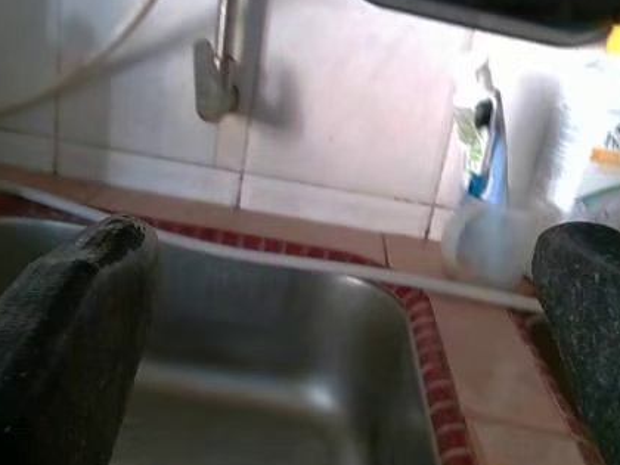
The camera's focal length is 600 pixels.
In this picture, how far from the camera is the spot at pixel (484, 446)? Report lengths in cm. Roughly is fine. Approximately 33 cm.
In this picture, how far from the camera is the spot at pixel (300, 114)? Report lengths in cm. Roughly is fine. Approximately 56 cm.
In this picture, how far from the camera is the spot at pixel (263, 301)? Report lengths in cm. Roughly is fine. Approximately 53 cm.
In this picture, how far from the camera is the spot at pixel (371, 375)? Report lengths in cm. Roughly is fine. Approximately 49 cm.
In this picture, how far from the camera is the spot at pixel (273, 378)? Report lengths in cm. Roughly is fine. Approximately 55 cm.
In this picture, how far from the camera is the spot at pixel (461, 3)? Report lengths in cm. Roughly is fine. Approximately 49 cm.
